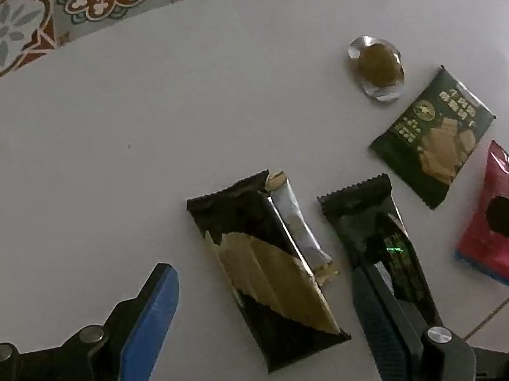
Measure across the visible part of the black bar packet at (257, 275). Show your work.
Physical size ≈ 3.3 cm
Endpoints: (230, 289), (301, 254)
Apparent size = √((301 − 230)² + (289 − 254)²) = 79 px
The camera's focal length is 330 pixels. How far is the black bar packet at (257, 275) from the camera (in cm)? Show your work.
Depth = focal length × physical size / apparent size = 330 × 3.3 / 79 = 13.8 cm
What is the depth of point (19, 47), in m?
0.17
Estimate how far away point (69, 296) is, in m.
0.14
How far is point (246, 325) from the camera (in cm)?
14.3
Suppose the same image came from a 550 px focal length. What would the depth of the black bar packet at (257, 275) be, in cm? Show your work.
Depth = focal length × physical size / apparent size = 550 × 3.3 / 79 = 23.0 cm
